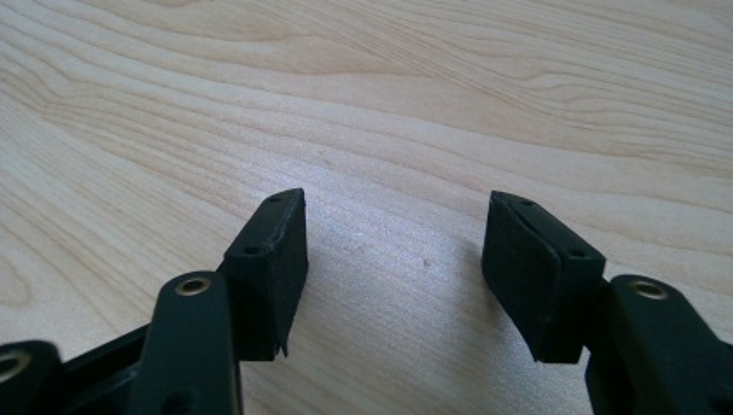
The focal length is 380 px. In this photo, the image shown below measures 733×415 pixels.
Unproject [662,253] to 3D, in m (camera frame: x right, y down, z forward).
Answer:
(0.090, 0.013, 0.112)

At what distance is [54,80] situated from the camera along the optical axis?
14.5 cm

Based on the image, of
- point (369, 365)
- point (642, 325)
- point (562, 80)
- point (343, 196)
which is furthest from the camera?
point (562, 80)

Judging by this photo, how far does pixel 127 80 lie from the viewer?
5.72 inches

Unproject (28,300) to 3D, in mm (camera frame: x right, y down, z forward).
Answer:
(-94, 26, 104)

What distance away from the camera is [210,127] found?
0.134m

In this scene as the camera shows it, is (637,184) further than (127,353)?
Yes

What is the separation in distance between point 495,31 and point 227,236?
0.138 m

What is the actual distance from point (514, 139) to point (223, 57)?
117 mm

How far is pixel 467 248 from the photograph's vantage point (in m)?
0.112

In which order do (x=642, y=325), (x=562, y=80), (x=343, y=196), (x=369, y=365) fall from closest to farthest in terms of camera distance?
(x=642, y=325) < (x=369, y=365) < (x=343, y=196) < (x=562, y=80)

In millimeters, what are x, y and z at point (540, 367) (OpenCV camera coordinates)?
(45, 41, 96)

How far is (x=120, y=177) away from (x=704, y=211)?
19.0cm

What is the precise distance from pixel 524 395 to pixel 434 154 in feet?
0.249

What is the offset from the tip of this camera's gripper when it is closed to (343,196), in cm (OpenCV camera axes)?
(-1.6, -1.2, 0.8)

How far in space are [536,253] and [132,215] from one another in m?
0.115

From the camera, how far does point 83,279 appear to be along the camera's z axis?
4.21 inches

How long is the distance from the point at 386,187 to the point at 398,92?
43mm

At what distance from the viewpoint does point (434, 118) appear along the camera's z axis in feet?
0.448

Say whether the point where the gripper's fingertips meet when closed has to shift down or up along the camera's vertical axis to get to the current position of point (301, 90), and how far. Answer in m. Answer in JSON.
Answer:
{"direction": "up", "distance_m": 0.053}

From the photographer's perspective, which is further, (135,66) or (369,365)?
(135,66)

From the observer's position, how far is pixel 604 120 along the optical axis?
137 millimetres

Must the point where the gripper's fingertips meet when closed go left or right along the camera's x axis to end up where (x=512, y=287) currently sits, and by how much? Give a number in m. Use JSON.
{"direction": "right", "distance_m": 0.023}

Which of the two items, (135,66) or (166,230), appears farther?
(135,66)

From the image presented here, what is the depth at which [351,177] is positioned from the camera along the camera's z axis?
12.4 centimetres

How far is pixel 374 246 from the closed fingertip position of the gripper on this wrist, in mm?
7

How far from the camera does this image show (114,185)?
0.122 m
